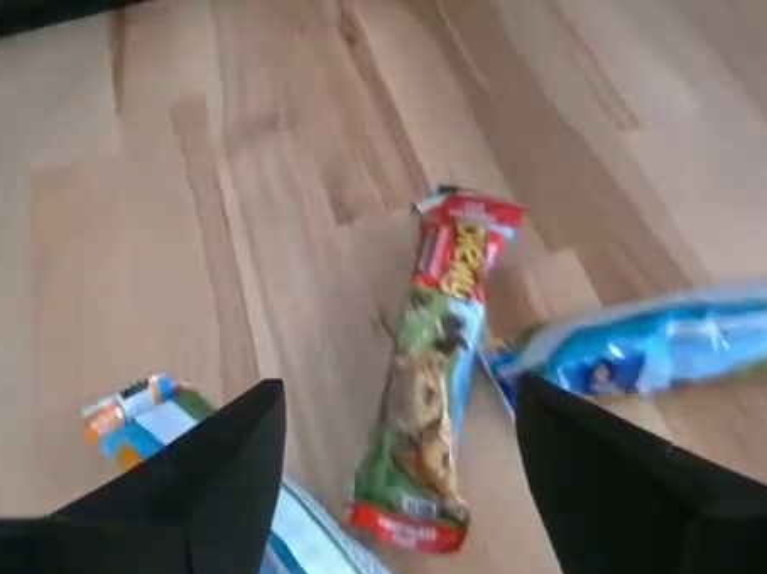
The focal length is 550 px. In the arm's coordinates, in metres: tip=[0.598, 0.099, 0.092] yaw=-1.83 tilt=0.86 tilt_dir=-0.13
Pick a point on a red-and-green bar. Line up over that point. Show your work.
Red-and-green bar: at (435, 380)
Going straight down, the gripper lands at: (417, 471)
Gap right in the picture ≈ 0.007 m
Gap up in the picture ≈ 0.028 m
Picture right, in the arm's axes = (cos(yaw), sin(yaw)) = (cos(-1.83), sin(-1.83)) = (-0.256, -0.967)
Picture up, in the arm's axes = (-sin(yaw), cos(yaw)) = (0.967, -0.256)
Move = gap right × picture right + gap up × picture up = 0.007 × (-0.256, -0.967) + 0.028 × (0.967, -0.256) = (0.025, -0.014) m
Goal = tip + move = (0.598, 0.099) + (0.025, -0.014) = (0.623, 0.085) m
Distance to move = √(0.025² + (-0.014)²) = 0.029 m
Lined up before the move (within 0.02 m)? 0.029 ≥ 0.02, so no
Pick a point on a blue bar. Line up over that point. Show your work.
Blue bar: at (696, 345)
Going straight down, the gripper lands at: (417, 471)
Gap right in the picture ≈ 0.093 m
Gap up in the picture ≈ 0.038 m
Picture right, in the arm's axes = (cos(yaw), sin(yaw)) = (cos(-1.83), sin(-1.83)) = (-0.256, -0.967)
Picture up, in the arm's axes = (-sin(yaw), cos(yaw)) = (0.967, -0.256)
Move = gap right × picture right + gap up × picture up = 0.093 × (-0.256, -0.967) + 0.038 × (0.967, -0.256) = (0.013, -0.100) m
Goal = tip + move = (0.598, 0.099) + (0.013, -0.100) = (0.611, -0.001) m
Distance to move = √(0.013² + (-0.100)²) = 0.101 m
Lined up before the move (within 0.02 m)? 0.101 ≥ 0.02, so no
